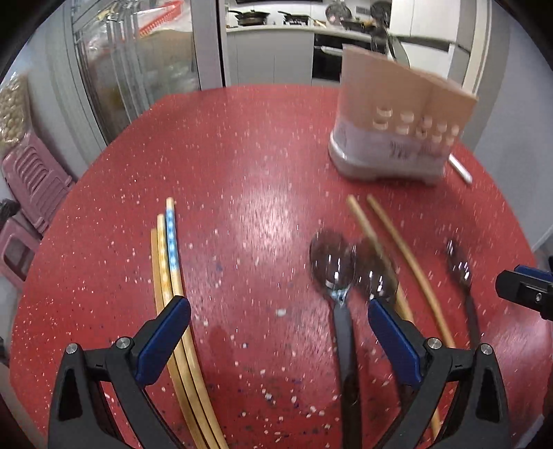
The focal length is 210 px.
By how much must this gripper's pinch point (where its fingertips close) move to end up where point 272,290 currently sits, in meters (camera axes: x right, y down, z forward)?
(-0.004, 0.002, 0.012)

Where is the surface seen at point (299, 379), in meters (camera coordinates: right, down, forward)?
(0.013, 0.086, 0.107)

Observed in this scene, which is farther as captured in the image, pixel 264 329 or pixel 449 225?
pixel 449 225

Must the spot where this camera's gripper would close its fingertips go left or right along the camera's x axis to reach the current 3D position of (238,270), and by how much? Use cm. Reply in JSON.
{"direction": "left", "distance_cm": 2.9}

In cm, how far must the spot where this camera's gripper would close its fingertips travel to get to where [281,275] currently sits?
1.9

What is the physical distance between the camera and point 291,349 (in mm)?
119

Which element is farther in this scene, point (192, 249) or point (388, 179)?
point (388, 179)

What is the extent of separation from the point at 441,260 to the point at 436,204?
7.8 cm

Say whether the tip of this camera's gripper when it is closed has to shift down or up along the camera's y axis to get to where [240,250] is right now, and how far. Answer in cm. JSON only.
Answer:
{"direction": "up", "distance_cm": 2.4}

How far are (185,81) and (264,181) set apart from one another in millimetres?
654

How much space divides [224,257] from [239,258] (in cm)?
1.2

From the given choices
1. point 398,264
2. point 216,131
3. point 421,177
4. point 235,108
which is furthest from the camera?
point 235,108

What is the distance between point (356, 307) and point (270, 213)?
0.103m

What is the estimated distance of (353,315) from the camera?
13.0 cm

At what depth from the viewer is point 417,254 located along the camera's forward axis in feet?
0.513

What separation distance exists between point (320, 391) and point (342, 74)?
254 millimetres

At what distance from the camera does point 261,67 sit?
1.446 metres

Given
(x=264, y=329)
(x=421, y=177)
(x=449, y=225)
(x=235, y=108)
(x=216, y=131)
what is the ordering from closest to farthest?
(x=264, y=329), (x=449, y=225), (x=421, y=177), (x=216, y=131), (x=235, y=108)

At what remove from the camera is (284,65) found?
55.03 inches

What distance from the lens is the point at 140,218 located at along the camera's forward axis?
181mm

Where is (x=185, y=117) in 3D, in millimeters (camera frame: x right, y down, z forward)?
(-173, -220, 323)

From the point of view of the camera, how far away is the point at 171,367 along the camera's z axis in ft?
0.347

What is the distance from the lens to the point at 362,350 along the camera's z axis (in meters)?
0.116

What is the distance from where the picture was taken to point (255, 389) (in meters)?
0.103

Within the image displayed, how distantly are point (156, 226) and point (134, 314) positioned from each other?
8.4 centimetres

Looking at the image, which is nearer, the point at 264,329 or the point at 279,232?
the point at 264,329

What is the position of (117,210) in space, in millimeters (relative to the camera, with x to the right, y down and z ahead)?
(-182, -29, 189)
